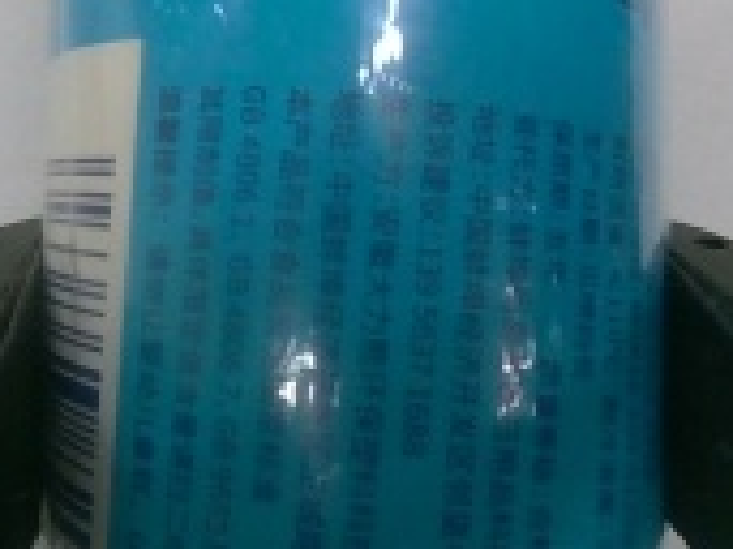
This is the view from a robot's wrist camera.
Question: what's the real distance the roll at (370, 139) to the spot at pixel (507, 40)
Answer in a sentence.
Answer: A straight line from the roll at (370, 139) to the spot at pixel (507, 40) would be 0.012 meters long.

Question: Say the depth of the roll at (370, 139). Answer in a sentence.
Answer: In this image, the depth of the roll at (370, 139) is roughly 0.062 meters.

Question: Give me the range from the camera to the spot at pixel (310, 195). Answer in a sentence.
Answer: In camera coordinates, the spot at pixel (310, 195) has a depth of 0.061 meters.

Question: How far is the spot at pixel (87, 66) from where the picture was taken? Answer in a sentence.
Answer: The depth of the spot at pixel (87, 66) is 0.067 meters.

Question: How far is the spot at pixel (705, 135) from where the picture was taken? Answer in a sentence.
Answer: From the viewpoint of this photo, the spot at pixel (705, 135) is 0.146 meters away.

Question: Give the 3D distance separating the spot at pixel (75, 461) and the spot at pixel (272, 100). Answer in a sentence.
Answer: The actual distance between the spot at pixel (75, 461) and the spot at pixel (272, 100) is close to 0.032 meters.

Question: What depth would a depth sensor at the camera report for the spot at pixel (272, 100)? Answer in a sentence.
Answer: The depth of the spot at pixel (272, 100) is 0.061 meters.

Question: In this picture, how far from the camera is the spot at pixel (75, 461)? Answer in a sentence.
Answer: The estimated depth of the spot at pixel (75, 461) from the camera is 0.070 meters.

